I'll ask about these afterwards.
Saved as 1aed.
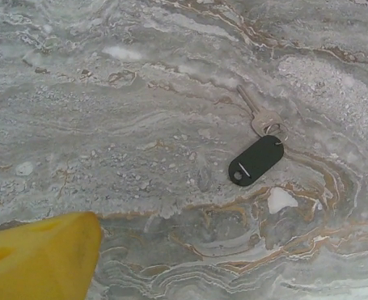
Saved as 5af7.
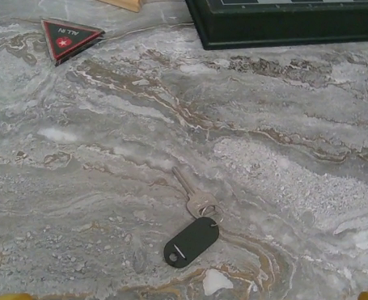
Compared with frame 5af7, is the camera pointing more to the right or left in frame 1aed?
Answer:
Left
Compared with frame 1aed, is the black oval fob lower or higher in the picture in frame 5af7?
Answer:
Lower
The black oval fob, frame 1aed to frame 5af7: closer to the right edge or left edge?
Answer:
Left edge
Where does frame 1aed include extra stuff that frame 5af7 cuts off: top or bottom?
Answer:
Bottom
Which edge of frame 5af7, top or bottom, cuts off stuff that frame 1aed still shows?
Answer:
Bottom
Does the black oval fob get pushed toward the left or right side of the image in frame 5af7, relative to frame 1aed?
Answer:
Left
